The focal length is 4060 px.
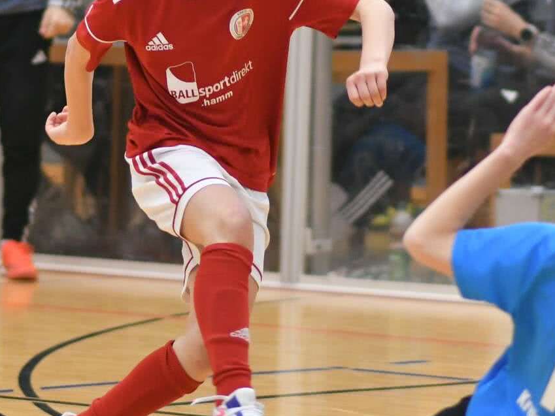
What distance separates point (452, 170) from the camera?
15501 mm

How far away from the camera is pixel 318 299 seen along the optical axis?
1599cm

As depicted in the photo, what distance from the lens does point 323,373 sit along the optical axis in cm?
1216

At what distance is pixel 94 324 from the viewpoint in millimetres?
14037

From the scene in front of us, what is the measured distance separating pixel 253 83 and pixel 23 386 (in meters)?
2.54

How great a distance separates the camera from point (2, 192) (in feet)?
54.9

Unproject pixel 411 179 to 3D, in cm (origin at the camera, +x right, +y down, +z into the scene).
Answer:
(52, -11, 1570)

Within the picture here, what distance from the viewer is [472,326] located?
48.0 feet

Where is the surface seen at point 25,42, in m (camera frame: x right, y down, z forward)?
(-1.00, -0.66, 16.14)

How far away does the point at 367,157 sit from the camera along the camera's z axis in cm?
1596

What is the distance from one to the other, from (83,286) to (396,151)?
1434mm

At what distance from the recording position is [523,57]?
1548cm

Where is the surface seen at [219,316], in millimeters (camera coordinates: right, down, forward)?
(-120, 224, 8366)

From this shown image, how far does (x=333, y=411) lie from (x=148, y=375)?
224cm

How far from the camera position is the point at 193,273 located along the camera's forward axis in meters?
8.83
